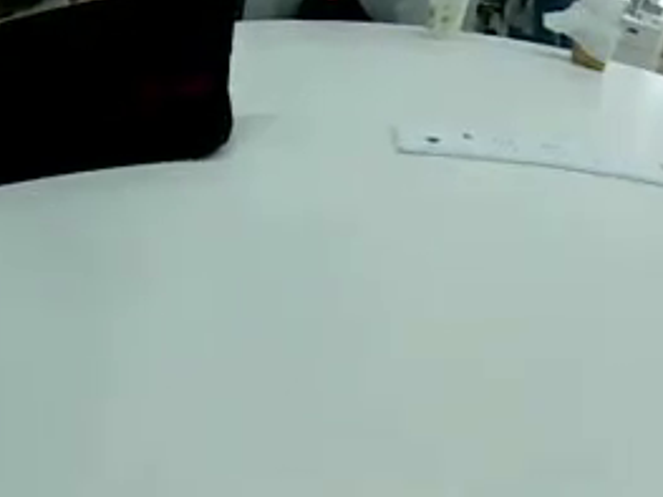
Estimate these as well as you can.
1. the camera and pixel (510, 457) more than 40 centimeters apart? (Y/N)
N
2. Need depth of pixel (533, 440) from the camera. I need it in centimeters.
approximately 18.9 centimeters
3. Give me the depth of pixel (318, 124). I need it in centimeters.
approximately 46.1 centimeters
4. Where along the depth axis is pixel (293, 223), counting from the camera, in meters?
approximately 0.322 meters
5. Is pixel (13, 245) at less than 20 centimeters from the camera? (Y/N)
N
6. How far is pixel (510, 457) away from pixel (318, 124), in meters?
approximately 0.345 meters
